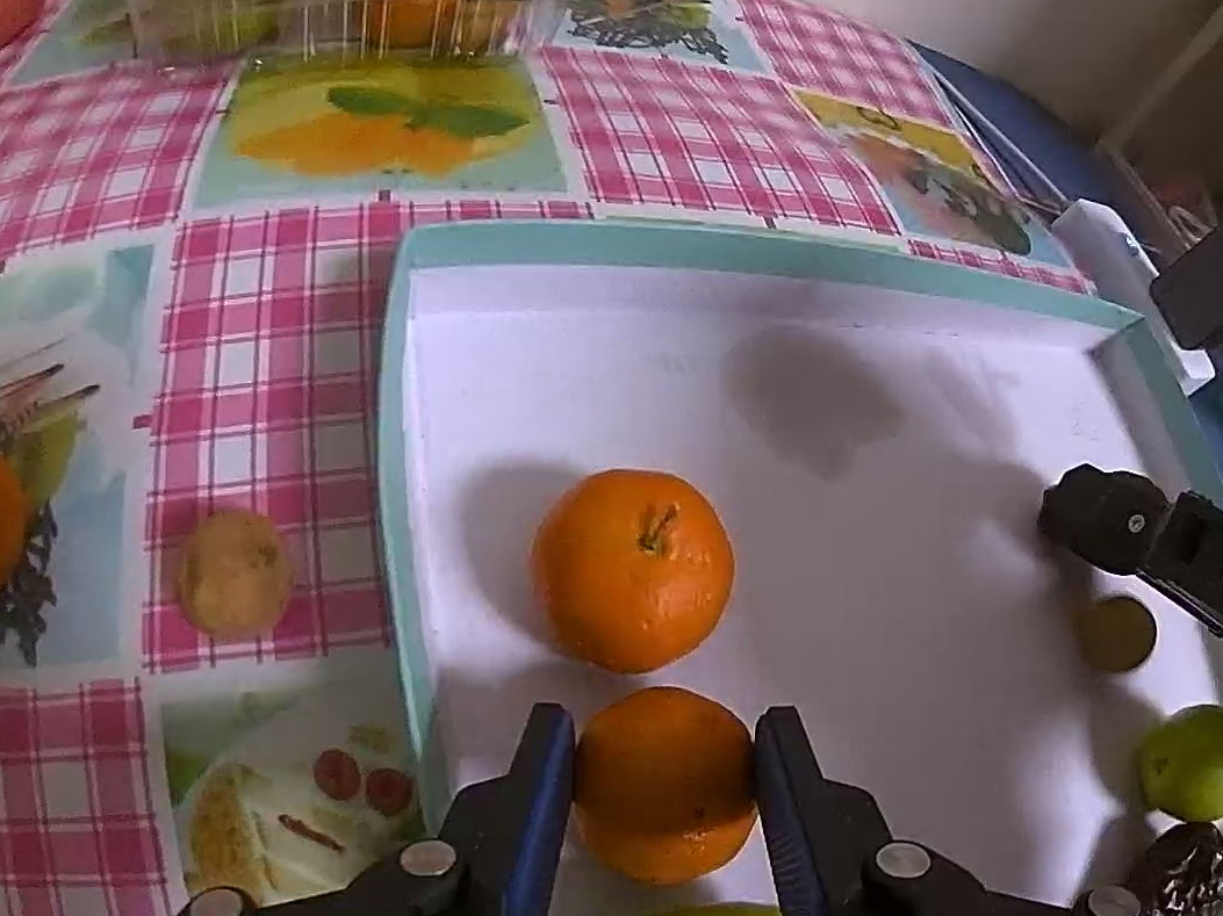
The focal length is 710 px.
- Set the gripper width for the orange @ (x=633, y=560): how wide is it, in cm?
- 3.7 cm
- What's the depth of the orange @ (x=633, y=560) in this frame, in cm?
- 12.6 cm
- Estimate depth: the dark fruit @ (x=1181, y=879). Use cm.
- 15.0 cm
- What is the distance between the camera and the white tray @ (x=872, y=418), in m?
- 0.202 m
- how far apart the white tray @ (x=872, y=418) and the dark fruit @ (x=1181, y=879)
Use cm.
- 17.3 cm
